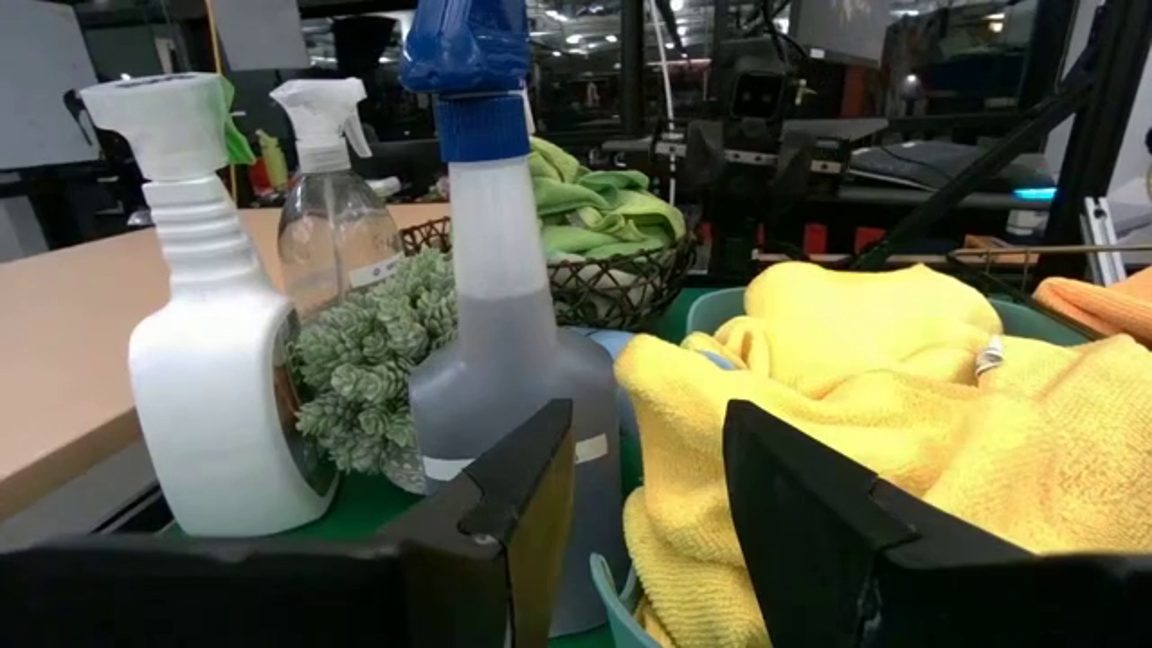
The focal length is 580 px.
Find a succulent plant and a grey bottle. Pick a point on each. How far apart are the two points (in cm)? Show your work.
Succulent plant: at (369, 362), depth: about 32.1 cm
Grey bottle: at (506, 362), depth: about 23.0 cm
Gap across the image: about 8.7 cm
Depth gap = 32.1 - 23.0 = 9.1 cm
Total distance = sqrt(gap across the image^2 + depth gap^2) = sqrt(8.7^2 + 9.1^2) = 12.6 cm
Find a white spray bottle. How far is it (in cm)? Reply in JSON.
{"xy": [207, 396], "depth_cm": 30.6}
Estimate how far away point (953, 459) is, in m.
0.17
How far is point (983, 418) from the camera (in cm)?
17.5
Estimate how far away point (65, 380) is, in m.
0.55
